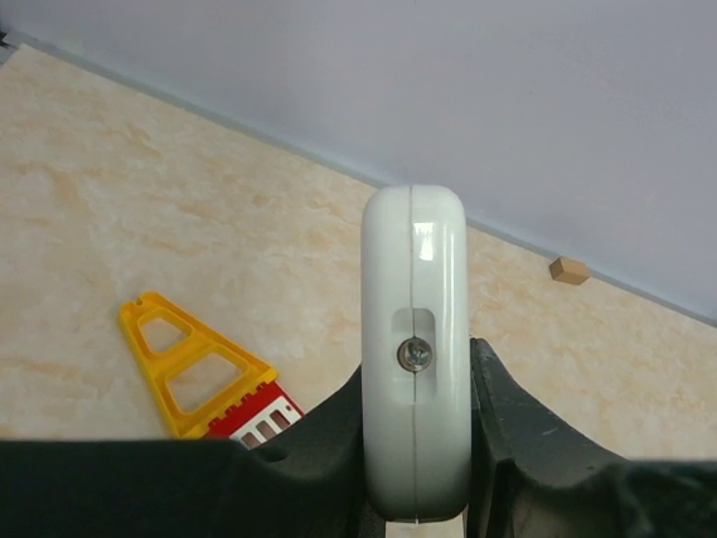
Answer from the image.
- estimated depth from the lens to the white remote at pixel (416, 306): 8.2 centimetres.
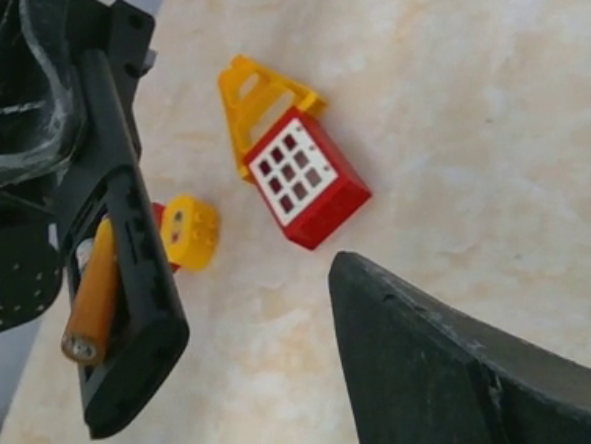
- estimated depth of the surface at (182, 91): 71.2 centimetres.
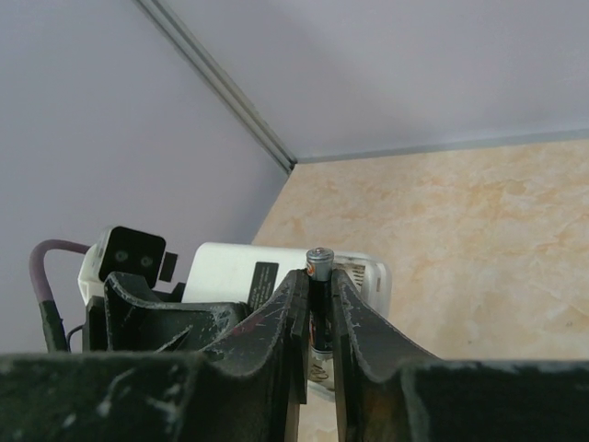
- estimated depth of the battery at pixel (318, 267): 13.7 centimetres.
